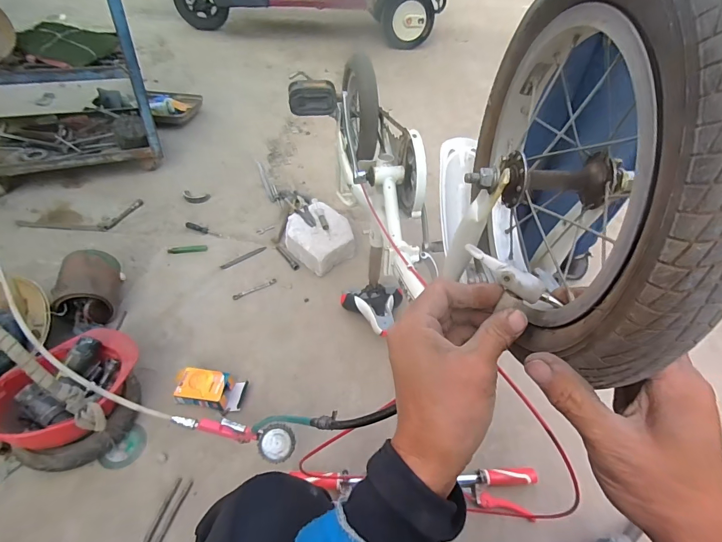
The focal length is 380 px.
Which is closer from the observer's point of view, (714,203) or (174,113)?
(714,203)

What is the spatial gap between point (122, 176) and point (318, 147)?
851 millimetres

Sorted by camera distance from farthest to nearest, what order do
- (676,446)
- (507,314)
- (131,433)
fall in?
1. (131,433)
2. (507,314)
3. (676,446)

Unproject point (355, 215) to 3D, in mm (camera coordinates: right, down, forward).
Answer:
(-20, -218, 1486)

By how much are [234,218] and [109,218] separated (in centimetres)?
42.9

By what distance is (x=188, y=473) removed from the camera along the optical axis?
82.1cm

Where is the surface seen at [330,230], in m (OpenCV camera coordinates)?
(-0.102, -0.134, 1.247)

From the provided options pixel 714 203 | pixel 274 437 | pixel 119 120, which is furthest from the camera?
pixel 119 120

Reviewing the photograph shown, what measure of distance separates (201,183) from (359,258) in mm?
763

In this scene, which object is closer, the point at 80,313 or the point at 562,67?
the point at 562,67

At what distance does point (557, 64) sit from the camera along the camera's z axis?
0.940 feet

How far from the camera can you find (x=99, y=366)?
0.857 m

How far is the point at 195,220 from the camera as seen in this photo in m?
1.379

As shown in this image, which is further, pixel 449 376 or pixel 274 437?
pixel 274 437

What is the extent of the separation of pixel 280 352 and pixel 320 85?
2.242 feet

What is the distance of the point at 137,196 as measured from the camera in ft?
4.654

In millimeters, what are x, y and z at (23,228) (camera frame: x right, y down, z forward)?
(-1133, -143, 1268)

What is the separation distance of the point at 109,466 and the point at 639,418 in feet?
3.298

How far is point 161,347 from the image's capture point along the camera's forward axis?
0.989m

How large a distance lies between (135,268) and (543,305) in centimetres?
126.8

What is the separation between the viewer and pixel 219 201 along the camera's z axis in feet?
4.842

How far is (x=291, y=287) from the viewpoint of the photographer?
1.185 meters

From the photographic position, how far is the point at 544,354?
0.758ft
